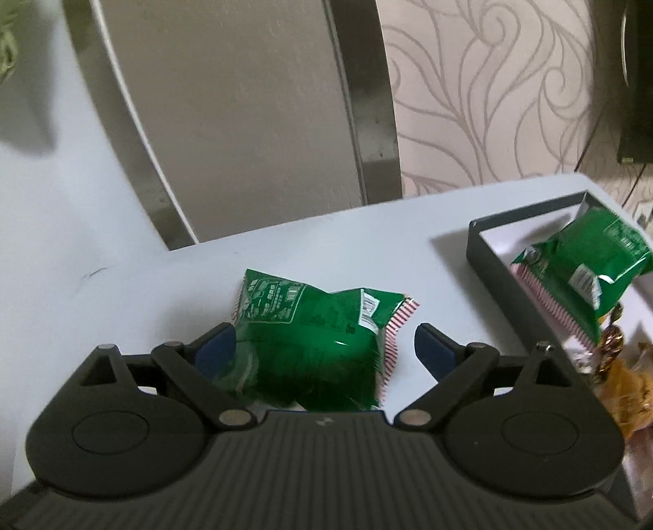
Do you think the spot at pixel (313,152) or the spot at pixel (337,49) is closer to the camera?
the spot at pixel (337,49)
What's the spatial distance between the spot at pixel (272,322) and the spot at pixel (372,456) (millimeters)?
135 millimetres
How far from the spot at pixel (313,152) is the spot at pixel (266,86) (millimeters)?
106 millimetres
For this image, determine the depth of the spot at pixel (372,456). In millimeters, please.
45 millimetres
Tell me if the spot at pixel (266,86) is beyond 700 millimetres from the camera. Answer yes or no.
no
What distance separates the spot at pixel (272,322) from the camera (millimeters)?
174 millimetres
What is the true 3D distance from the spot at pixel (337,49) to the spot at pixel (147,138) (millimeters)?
272 millimetres
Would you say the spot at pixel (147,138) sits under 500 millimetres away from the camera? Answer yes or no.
yes
